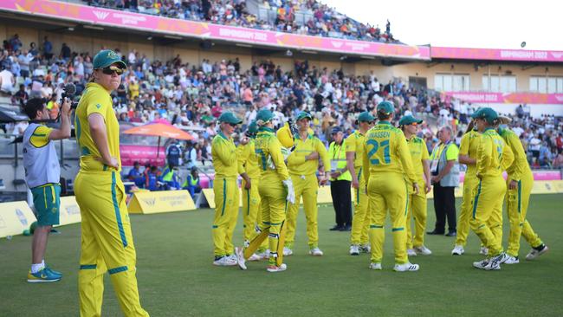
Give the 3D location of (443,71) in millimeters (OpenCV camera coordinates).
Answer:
(13323, -7141, 51219)

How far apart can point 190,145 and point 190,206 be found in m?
4.59

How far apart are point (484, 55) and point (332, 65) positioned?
14205 millimetres

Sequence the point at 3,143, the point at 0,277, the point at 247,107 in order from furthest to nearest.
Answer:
the point at 247,107 > the point at 3,143 > the point at 0,277

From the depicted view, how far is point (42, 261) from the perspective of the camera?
26.3 ft

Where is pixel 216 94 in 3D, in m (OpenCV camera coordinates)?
(-3.26, -3.17, 31.08)

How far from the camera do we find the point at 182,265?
9.21m

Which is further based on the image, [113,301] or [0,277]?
[0,277]

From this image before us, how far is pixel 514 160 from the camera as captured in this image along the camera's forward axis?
9148mm

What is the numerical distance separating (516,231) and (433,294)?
2798mm

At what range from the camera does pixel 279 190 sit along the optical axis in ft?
29.0

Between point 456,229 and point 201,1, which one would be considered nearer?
point 456,229

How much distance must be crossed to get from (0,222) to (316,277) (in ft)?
25.6

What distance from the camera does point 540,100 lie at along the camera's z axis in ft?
169

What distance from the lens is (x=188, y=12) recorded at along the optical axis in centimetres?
3412

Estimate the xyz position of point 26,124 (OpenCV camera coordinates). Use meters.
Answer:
(-8.31, -1.11, 20.34)

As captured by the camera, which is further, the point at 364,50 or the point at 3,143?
the point at 364,50

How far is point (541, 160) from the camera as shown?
34469 millimetres

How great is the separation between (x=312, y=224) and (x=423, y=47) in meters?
37.6

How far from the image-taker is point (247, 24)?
36875mm

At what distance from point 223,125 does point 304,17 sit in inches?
1294

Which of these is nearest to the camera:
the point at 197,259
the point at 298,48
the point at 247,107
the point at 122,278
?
the point at 122,278

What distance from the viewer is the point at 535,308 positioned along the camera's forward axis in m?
6.21
